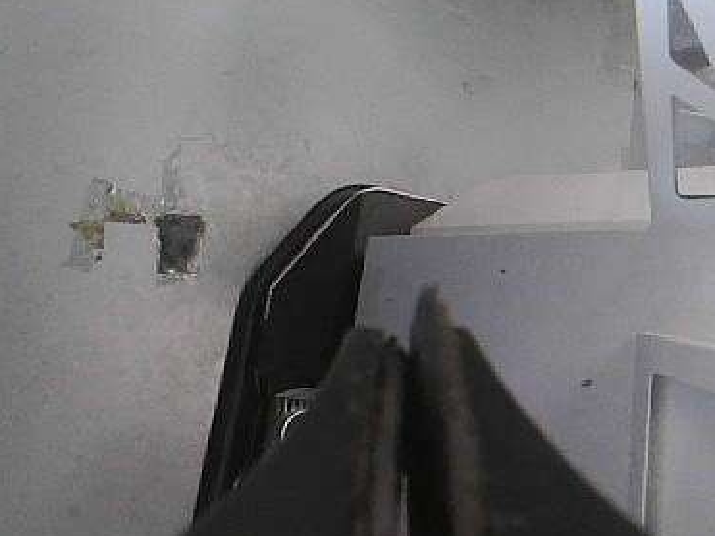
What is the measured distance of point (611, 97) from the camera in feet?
4.085

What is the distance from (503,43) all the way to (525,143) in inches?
5.41

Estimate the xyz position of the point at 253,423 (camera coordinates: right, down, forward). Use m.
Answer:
(-0.100, 0.149, 0.944)

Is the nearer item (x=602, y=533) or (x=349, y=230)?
(x=602, y=533)

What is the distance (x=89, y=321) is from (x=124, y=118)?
0.724ft

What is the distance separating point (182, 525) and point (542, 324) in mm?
514

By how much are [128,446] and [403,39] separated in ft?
1.871

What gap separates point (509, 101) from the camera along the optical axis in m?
1.196

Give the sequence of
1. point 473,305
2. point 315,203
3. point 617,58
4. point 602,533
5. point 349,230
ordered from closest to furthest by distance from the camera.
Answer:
point 602,533, point 473,305, point 349,230, point 315,203, point 617,58

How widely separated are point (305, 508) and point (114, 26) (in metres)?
1.047

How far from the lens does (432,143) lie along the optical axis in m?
1.152

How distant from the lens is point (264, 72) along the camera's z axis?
43.18 inches

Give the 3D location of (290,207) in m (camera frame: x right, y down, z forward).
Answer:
(-0.077, -0.070, 1.083)

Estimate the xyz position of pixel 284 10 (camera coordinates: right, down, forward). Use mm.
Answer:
(-88, -308, 1116)

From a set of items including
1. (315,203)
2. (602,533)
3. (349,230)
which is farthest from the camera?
(315,203)

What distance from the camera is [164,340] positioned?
102.0 cm

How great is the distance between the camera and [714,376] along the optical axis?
0.421m

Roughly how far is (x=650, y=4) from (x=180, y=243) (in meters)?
0.679

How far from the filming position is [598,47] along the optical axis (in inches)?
49.23

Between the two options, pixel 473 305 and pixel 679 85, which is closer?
pixel 679 85

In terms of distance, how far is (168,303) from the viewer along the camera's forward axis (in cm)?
102.6

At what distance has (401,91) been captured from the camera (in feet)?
3.772
